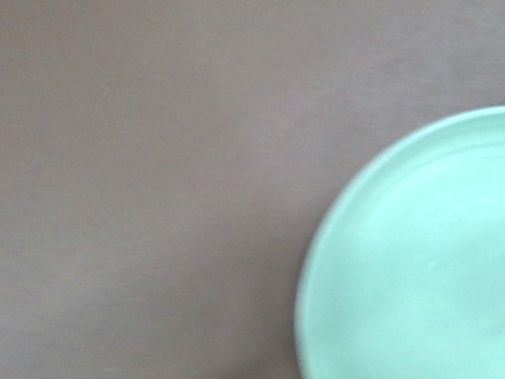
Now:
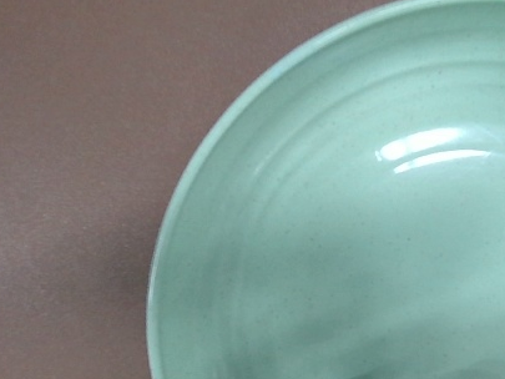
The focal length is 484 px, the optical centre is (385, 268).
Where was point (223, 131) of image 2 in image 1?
[343, 205]
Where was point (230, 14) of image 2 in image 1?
[328, 129]
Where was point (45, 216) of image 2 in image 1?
[212, 270]
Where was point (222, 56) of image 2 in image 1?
[325, 155]
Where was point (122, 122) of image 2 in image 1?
[262, 203]
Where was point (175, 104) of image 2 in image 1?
[295, 188]
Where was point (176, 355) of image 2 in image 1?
[316, 351]
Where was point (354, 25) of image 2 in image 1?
[418, 136]
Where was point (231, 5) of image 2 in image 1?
[328, 123]
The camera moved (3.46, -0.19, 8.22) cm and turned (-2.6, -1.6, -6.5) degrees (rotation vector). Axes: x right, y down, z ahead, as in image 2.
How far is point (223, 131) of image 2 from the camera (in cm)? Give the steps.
In image 1: (343, 205)
Lens distortion: small
Without the rotation = (343, 205) rotated by (2.6, 1.6, 6.5) degrees = (365, 179)
Shift in x = 365 - 223 = 142 px
Pixels from centre = 365 - 385 = -20 px
Depth = (focal length * move right - pixels from centre * move ahead) / shift = (484 * 3.46 - (-20) * 8.22) / 142 = (1674.64 - (-164.4)) / 142 = 1839.04 / 142 = 13.0 cm
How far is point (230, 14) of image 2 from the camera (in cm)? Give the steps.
In image 1: (328, 129)
Lens distortion: small
Without the rotation = (328, 129) rotated by (2.6, 1.6, 6.5) degrees = (358, 100)
Shift in x = 358 - 230 = 128 px
Pixels from centre = 358 - 385 = -27 px
Depth = (focal length * move right - pixels from centre * move ahead) / shift = (484 * 3.46 - (-27) * 8.22) / 128 = (1674.64 - (-221.94)) / 128 = 1896.58 / 128 = 14.8 cm
